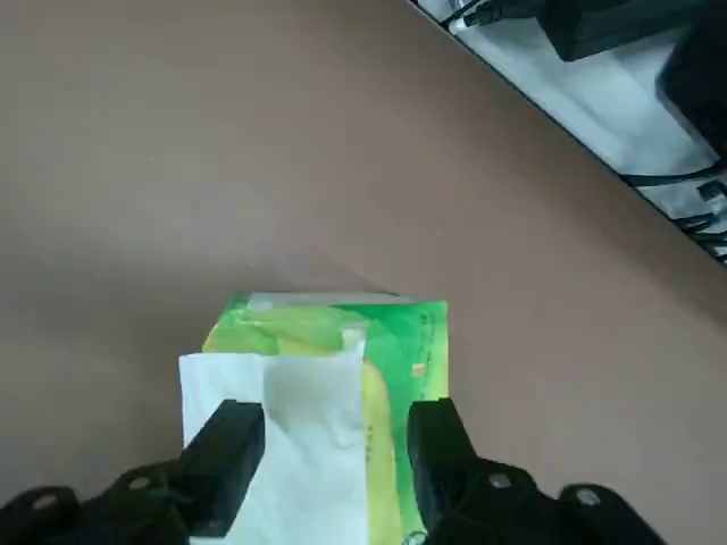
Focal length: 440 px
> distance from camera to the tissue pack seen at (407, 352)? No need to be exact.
About 19 cm
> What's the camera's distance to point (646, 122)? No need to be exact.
About 32 cm
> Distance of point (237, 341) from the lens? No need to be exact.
About 19 cm
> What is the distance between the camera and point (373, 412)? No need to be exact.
About 19 cm
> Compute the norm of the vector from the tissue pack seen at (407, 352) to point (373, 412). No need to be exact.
About 3 cm
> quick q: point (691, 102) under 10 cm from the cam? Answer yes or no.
No
